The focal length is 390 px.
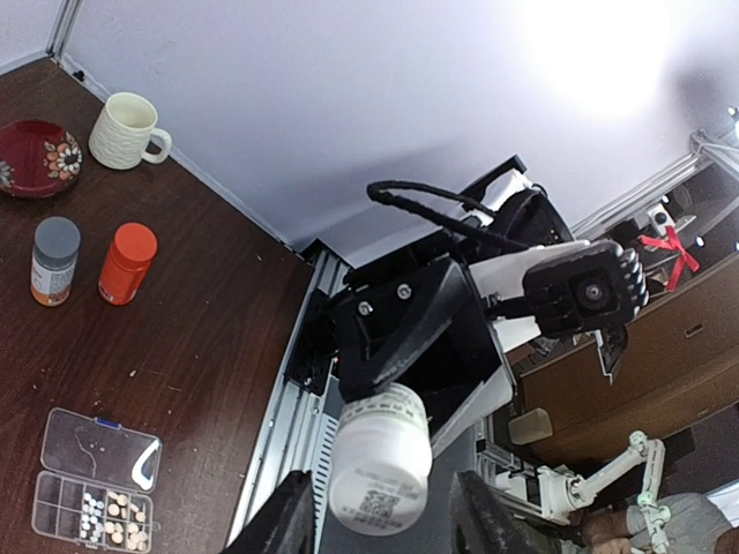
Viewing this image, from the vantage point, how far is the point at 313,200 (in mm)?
708

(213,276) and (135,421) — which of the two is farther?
(213,276)

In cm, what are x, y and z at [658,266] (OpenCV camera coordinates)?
(40.9, -3.3, 47.1)

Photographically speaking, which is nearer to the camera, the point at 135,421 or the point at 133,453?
the point at 133,453

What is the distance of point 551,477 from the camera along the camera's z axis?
89.7cm

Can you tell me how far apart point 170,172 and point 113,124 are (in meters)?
0.152

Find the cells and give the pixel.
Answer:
[53, 508]

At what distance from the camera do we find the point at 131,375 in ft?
1.283

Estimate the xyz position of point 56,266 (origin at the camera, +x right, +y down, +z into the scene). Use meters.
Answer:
(-0.325, -0.023, 0.296)

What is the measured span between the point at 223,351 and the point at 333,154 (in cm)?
37.4

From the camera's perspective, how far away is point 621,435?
7.468 feet

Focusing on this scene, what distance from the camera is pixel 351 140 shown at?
0.623m

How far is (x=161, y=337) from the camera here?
1.461 feet

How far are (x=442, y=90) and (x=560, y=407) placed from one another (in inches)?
105.56

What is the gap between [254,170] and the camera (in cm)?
67.4

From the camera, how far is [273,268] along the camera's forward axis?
2.160 ft

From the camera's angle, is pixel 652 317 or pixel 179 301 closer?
pixel 179 301

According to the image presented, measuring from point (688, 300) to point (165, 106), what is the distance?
310.0 cm
